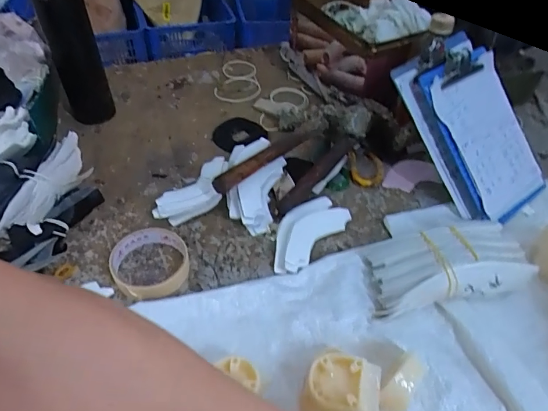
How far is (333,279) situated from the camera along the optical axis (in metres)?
0.463

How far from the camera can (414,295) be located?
438 mm

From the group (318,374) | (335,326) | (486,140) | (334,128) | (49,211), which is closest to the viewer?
(318,374)

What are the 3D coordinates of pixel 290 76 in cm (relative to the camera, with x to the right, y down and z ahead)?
(3.3, -24.9, 78.4)

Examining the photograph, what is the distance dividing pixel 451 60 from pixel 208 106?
1.305ft

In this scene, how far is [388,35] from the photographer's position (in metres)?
0.624

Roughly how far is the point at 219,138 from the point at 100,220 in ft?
0.737

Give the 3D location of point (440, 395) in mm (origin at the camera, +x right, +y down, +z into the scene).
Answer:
(159, 180, 390)

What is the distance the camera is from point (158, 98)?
2.322 feet

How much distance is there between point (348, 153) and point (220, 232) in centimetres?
22.7

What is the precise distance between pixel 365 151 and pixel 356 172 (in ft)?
0.162

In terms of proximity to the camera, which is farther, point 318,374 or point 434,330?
point 434,330

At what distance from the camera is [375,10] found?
69.7 cm

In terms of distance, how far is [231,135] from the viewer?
0.659m

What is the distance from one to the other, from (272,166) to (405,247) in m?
0.202

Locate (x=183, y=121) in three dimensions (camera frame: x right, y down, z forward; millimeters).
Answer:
(-151, -141, 689)

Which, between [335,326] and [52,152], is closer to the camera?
[335,326]

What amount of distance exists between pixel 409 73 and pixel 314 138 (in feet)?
0.543

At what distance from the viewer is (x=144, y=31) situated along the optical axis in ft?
5.722

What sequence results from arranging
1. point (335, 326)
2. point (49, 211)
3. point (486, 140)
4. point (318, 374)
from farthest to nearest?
point (486, 140) > point (49, 211) > point (335, 326) > point (318, 374)

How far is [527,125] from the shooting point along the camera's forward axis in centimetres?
73.1

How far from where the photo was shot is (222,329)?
422 millimetres

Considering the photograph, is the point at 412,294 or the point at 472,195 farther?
the point at 472,195
